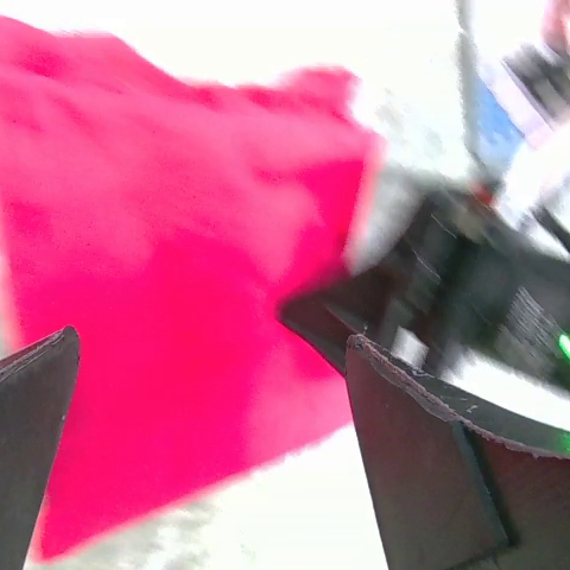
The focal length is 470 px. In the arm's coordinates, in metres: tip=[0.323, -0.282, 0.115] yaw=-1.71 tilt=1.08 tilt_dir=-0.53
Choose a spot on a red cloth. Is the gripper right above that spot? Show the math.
Red cloth: at (165, 207)
Spot straight below the gripper: (105, 334)
Error right in the picture ≈ 0.026 m
Error up in the picture ≈ 0.065 m
Picture right, in the arm's axes = (cos(yaw), sin(yaw)) = (cos(-1.71), sin(-1.71)) = (-0.139, -0.990)
Picture up, in the arm's axes = (-sin(yaw), cos(yaw)) = (0.990, -0.139)
Move = error right · picture right + error up · picture up = 0.026 · (-0.139, -0.990) + 0.065 · (0.990, -0.139) = (0.061, -0.035) m
Target = tip + move = (0.323, -0.282) + (0.061, -0.035) = (0.384, -0.317) m
Distance to move = √(0.061² + (-0.035)²) = 0.070 m
Lined up (within 0.02 m)? 0.070 ≥ 0.02, so no
